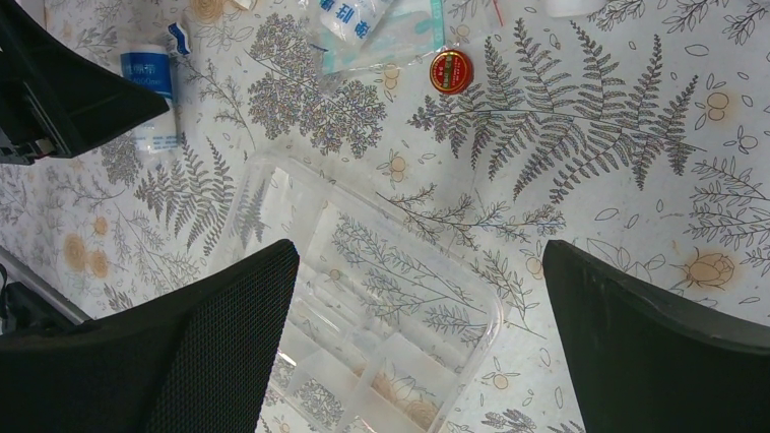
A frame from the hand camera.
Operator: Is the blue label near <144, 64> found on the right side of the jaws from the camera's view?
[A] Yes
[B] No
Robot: B
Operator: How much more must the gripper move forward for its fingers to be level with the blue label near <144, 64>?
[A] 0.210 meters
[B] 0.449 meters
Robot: A
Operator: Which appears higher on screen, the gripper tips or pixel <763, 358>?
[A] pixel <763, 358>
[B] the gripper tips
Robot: B
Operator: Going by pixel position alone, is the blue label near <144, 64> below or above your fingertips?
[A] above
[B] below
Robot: A
